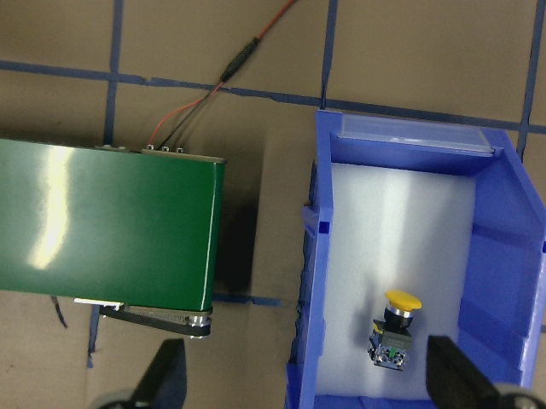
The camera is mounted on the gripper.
The gripper must shift which way to line up with the yellow button near 401,300, left or right? Tell me briefly.
=> From what I can see, right.
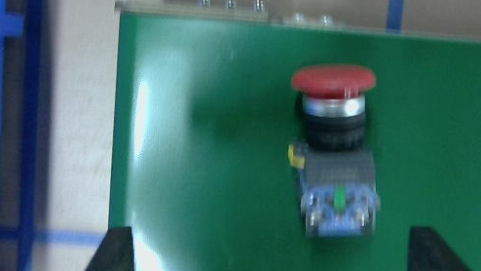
The gripper must shift which way to line up with the red button near 325,82, left or right? Tell me briefly.
=> From what I can see, right.
